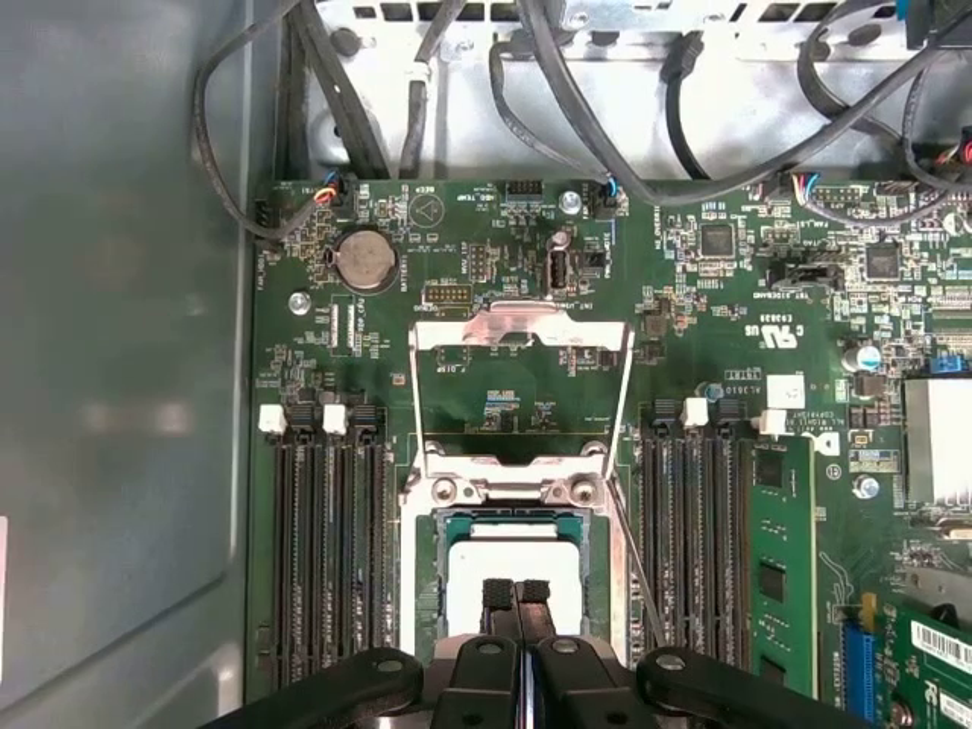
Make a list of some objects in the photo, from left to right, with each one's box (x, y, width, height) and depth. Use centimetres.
1. green expansion card: [246, 181, 726, 546], 19.6 cm
2. black memory slot: [272, 442, 21, 248], 20.3 cm
3. black memory slot: [290, 440, 23, 242], 20.3 cm
4. black cable: [296, 0, 94, 179], 22.4 cm
5. black memory slot: [308, 443, 22, 230], 20.3 cm
6. black memory slot: [334, 442, 23, 217], 20.2 cm
7. black memory slot: [366, 445, 21, 202], 20.2 cm
8. black cable: [399, 0, 67, 179], 22.6 cm
9. metal CPU socket bracket: [399, 301, 236, 354], 20.0 cm
10. black cable: [518, 0, 424, 207], 16.0 cm
11. black cable: [661, 32, 50, 149], 21.7 cm
12. black memory slot: [670, 439, 21, 206], 20.1 cm
13. black memory slot: [683, 434, 26, 221], 20.1 cm
14. black cable: [797, 0, 104, 153], 20.1 cm
15. black cable: [802, 191, 149, 37], 19.7 cm
16. blue connector slot: [843, 623, 33, 100], 19.4 cm
17. black cable: [902, 71, 70, 122], 20.4 cm
18. blue connector slot: [929, 354, 38, 21], 19.8 cm

